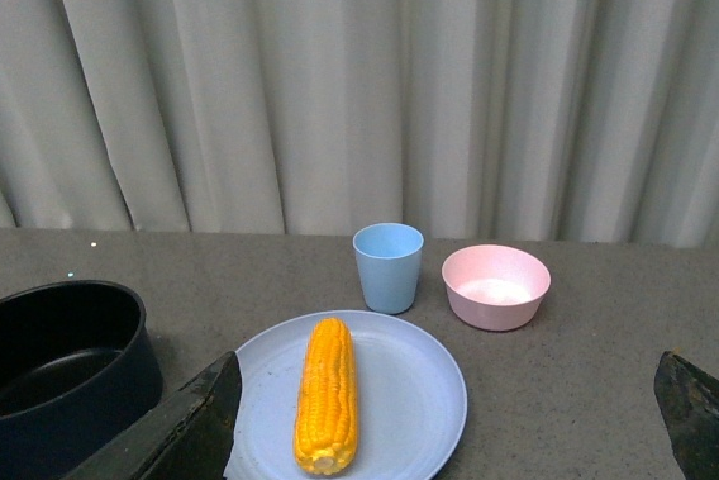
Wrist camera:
- From where this photo was taken, how far away is the corn at x=324, y=442?
- 14 inches
- Vertical offset of the corn at x=324, y=442 w.r.t. gripper axis, gripper frame.
- down: 9 inches
- How should I move, left or right, to get my gripper in line with the corn at x=324, y=442?
- left
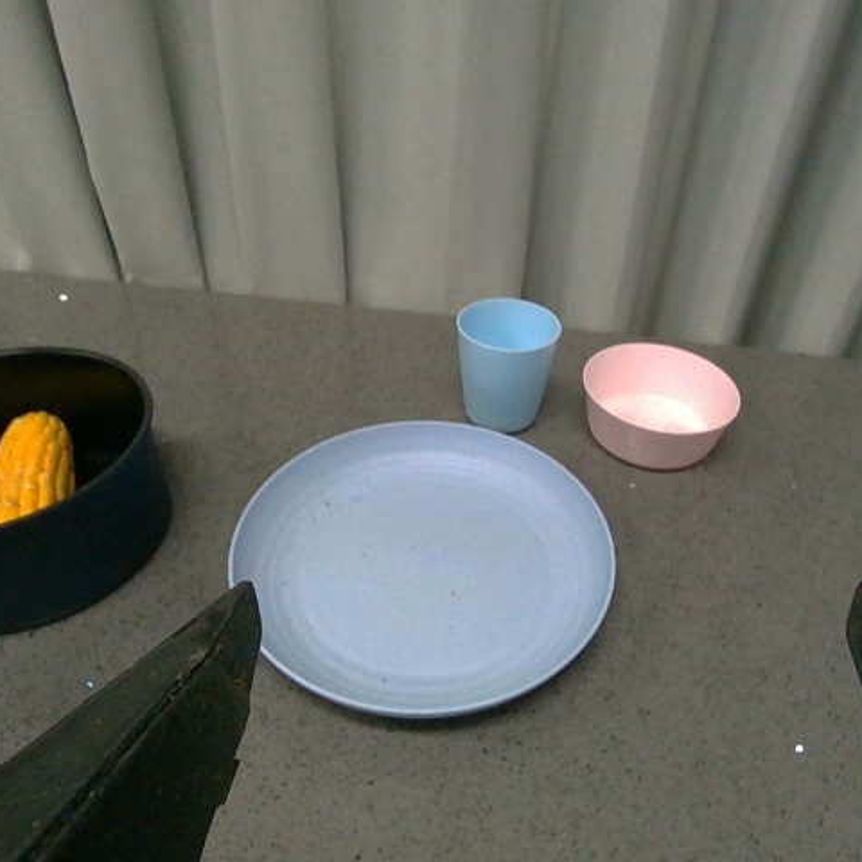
- From where this photo was taken, how far away is the pot at x=24, y=573?
- 14 inches
- How should I move, left or right, to get my gripper in line with the corn at x=33, y=467?
- left
